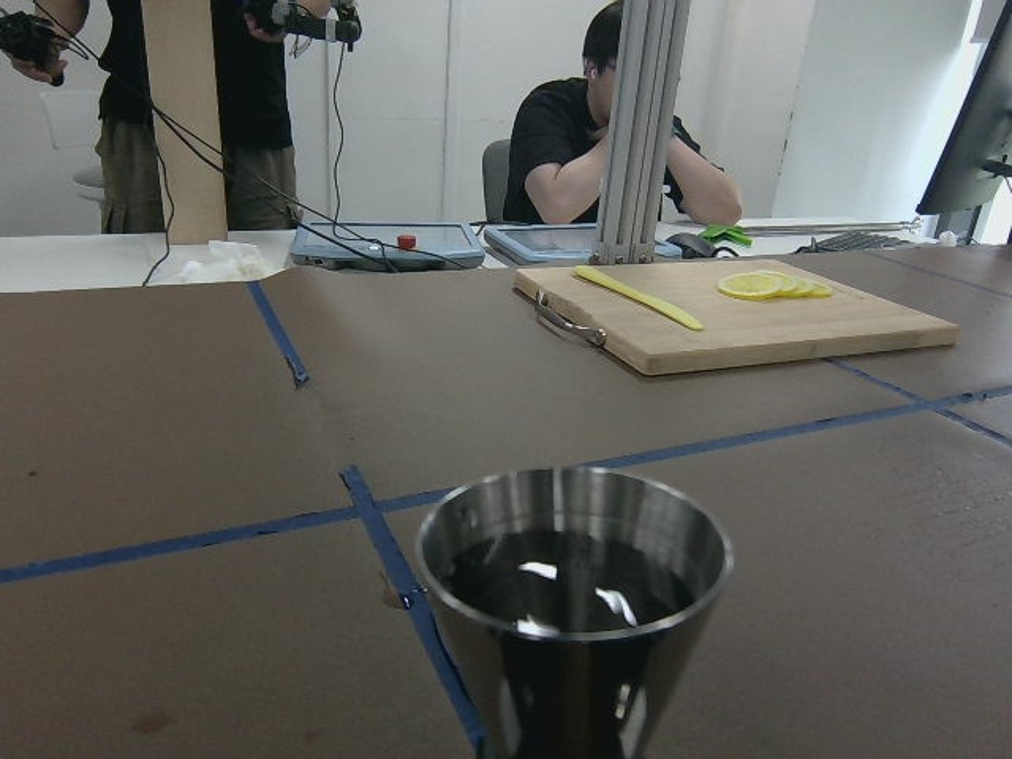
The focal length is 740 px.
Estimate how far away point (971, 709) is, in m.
0.261
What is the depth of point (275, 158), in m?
1.562
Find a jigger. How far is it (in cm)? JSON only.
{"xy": [574, 581], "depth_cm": 22.4}
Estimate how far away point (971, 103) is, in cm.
106.2
